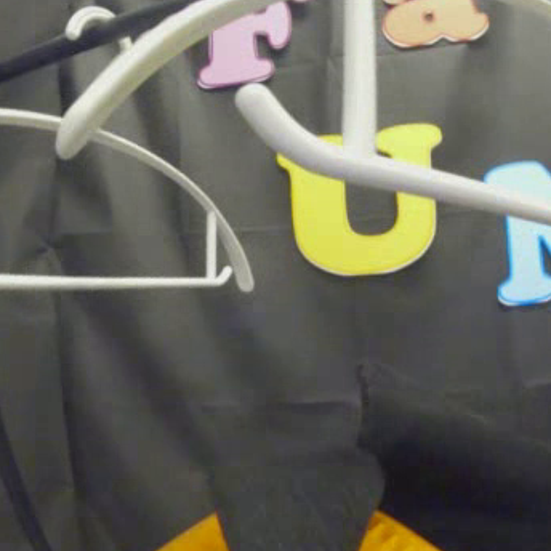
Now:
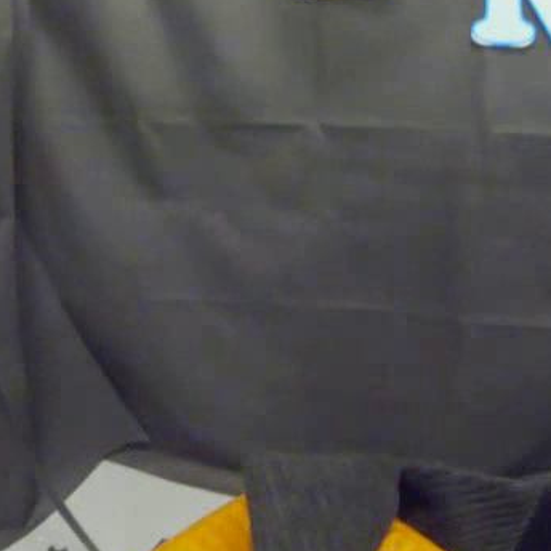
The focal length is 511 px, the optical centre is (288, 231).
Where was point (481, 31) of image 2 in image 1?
[507, 292]
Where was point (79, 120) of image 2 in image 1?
[126, 394]
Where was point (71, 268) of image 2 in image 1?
[129, 527]
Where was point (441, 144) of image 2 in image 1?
[482, 407]
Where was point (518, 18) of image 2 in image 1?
[540, 273]
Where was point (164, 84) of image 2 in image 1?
[210, 364]
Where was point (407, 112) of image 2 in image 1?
[448, 382]
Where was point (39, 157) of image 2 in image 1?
[89, 427]
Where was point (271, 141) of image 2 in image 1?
[322, 419]
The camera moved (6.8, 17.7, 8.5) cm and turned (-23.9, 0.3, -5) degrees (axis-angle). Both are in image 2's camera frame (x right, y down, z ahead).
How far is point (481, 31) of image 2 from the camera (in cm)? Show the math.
Match in image 1: (507, 292)
Lens distortion: too large to triangulate
Depth by eye: about 74.7 cm
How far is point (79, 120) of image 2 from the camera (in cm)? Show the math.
Match in image 1: (126, 394)
Lens distortion: too large to triangulate
Depth by eye: about 94.7 cm
